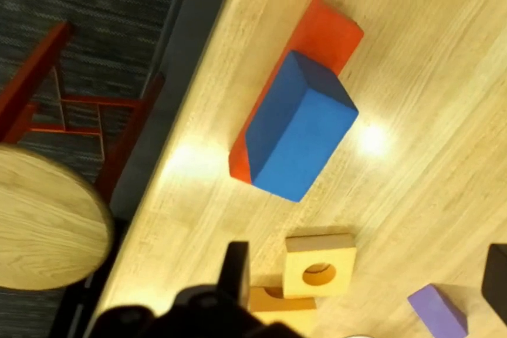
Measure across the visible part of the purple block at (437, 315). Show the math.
Real span ≈ 4.3 cm
Edges: (425, 324), (453, 305)
Span in the image = √((453 − 425)² + (324 − 305)²) = 34 px
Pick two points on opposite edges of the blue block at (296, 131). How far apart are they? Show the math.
Real span ≈ 9.4 cm
Edges: (265, 190), (330, 70)
Span in the image = √((330 − 265)² + (190 − 70)²) = 136 px
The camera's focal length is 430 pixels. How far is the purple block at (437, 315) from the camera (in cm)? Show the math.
Depth = focal length × real span / span in the image = 430 × 4.3 / 34 = 54.4 cm
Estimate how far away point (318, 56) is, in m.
0.31
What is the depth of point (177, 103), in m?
1.42
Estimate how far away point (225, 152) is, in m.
0.40
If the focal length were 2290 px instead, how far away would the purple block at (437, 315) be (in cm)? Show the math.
Depth = focal length × real span / span in the image = 2290 × 4.3 / 34 = 289.6 cm
